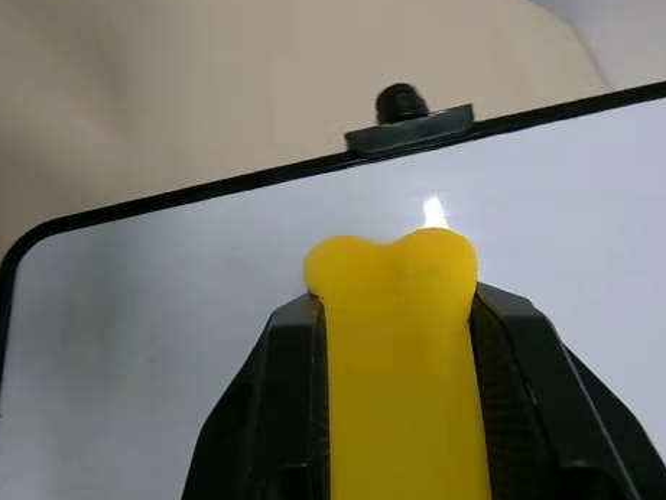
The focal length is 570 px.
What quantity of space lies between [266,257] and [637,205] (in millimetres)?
82

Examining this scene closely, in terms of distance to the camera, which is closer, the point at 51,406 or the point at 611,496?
the point at 611,496

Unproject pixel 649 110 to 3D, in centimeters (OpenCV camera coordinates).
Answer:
(7.5, -3.3, 13.3)

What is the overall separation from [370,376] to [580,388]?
0.101ft

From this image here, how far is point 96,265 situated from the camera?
13.1 centimetres

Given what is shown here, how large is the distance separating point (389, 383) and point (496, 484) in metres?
0.021

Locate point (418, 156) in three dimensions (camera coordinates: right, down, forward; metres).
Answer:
(0.020, -0.022, 0.135)

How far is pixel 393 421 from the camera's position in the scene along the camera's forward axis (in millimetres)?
83

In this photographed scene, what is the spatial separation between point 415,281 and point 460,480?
0.105 ft

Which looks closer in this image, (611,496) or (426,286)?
(611,496)

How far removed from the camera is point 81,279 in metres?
0.129

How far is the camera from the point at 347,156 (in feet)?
0.450

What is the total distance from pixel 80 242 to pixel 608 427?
4.59 inches

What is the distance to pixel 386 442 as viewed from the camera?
0.082m

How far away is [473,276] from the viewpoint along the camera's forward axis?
0.311ft

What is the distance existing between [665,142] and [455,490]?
9.7 cm

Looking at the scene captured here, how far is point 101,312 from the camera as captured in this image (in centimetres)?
12.5

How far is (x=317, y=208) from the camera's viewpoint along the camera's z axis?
13.2cm

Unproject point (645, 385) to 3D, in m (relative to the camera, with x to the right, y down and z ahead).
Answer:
(0.059, 0.025, 0.105)

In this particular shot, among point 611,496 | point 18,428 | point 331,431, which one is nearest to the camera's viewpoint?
point 611,496

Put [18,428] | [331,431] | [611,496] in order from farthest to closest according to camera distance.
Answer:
[18,428] > [331,431] > [611,496]

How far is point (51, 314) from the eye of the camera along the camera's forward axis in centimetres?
12.6

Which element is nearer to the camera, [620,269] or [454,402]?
[454,402]
